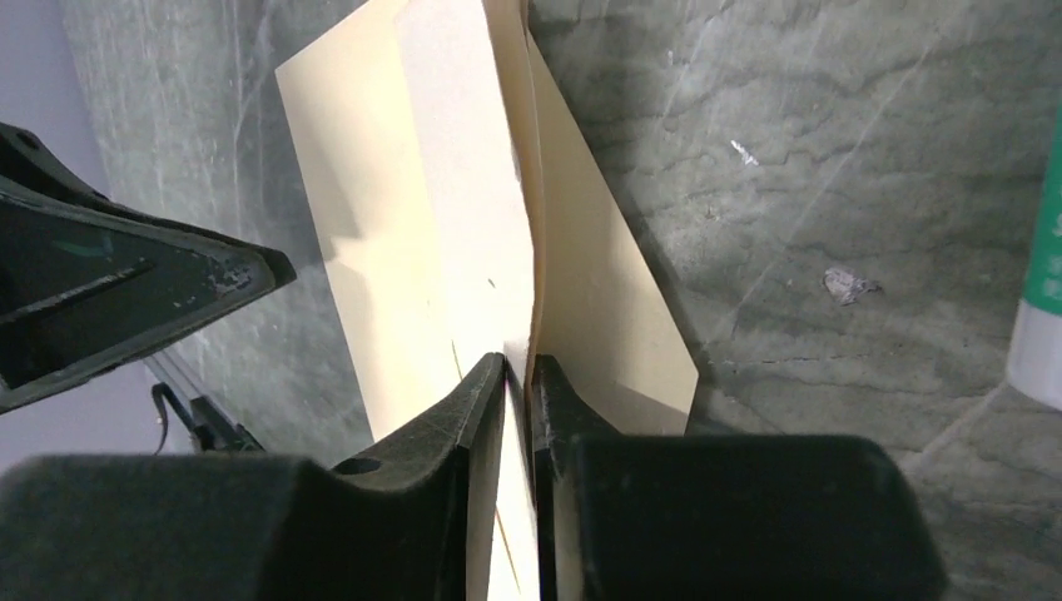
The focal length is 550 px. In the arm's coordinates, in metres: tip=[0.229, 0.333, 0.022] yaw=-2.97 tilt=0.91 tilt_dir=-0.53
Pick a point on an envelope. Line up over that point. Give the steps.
Envelope: pixel (485, 262)
Spot straight below the gripper: (544, 355)
Offset right in the image ≈ -0.016 m
Offset up in the image ≈ 0.027 m
Image right, in the arm's axes = (cos(yaw), sin(yaw)) = (cos(-2.97), sin(-2.97)) = (-0.985, -0.171)
Image up, in the arm's axes = (-sin(yaw), cos(yaw)) = (0.171, -0.985)
Move = offset right · image right + offset up · image up = -0.016 · (-0.985, -0.171) + 0.027 · (0.171, -0.985) = (0.020, -0.024) m
Target = tip + move = (0.229, 0.333) + (0.020, -0.024) = (0.249, 0.309) m
Distance to move = √(0.020² + (-0.024)²) = 0.031 m
Lined up before moving (within 0.02 m)? 0.031 ≥ 0.02, so no
